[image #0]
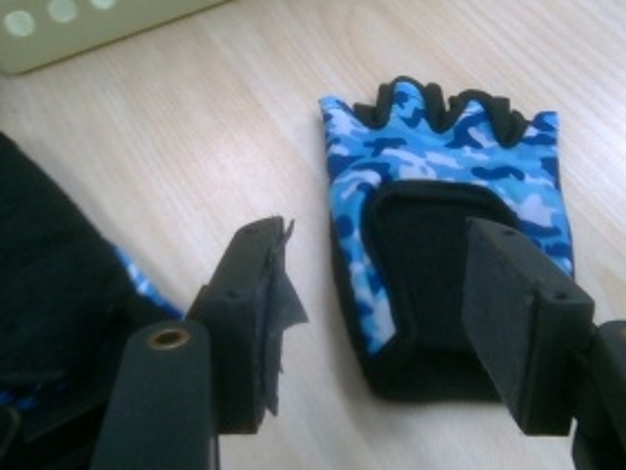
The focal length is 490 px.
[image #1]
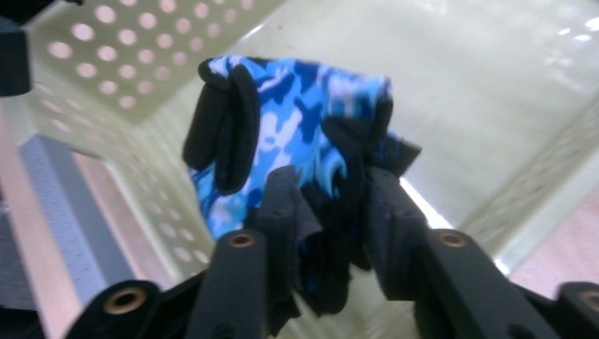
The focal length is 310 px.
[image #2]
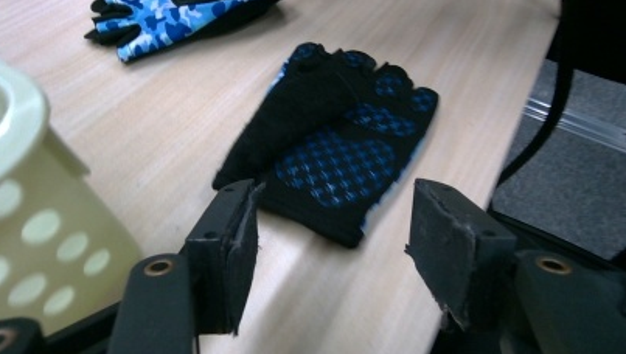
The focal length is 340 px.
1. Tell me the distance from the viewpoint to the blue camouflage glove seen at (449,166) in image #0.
approx. 16.7 centimeters
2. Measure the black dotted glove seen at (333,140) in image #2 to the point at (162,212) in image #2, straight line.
approx. 8.4 centimeters
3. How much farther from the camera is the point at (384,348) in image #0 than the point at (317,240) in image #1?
4.6 centimeters
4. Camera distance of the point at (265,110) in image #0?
approx. 19.0 centimeters
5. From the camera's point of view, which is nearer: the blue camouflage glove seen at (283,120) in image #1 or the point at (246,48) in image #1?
the blue camouflage glove seen at (283,120) in image #1
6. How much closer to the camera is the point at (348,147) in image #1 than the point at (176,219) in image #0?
7.6 centimeters
